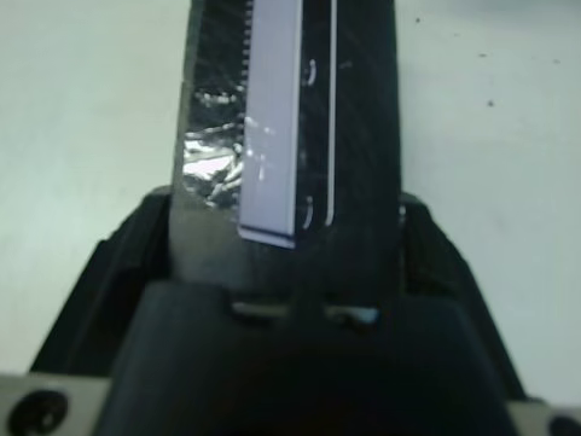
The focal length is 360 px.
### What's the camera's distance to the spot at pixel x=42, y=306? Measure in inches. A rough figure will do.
4 inches

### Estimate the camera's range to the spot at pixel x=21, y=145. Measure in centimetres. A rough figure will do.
12 centimetres

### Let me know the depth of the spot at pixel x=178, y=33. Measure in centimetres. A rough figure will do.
14 centimetres

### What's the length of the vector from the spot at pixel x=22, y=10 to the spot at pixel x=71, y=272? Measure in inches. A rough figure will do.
4 inches

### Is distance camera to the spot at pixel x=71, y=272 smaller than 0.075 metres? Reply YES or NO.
NO

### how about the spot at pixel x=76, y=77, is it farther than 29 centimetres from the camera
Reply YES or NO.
NO

